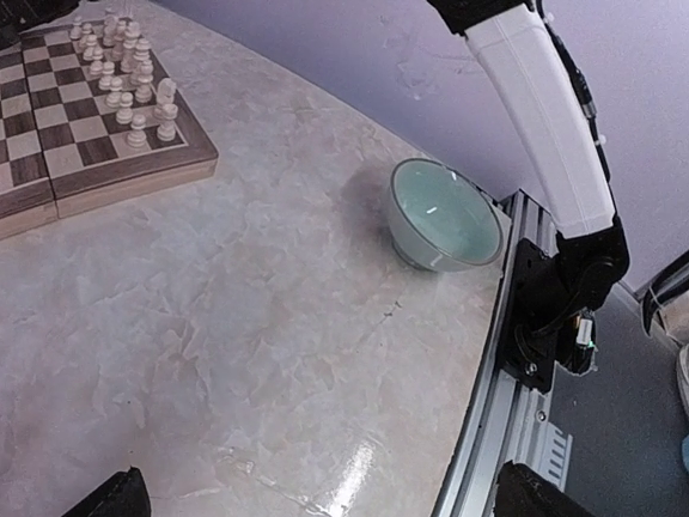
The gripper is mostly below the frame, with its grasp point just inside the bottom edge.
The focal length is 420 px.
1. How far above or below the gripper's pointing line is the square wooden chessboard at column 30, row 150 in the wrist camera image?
up 6.6 cm
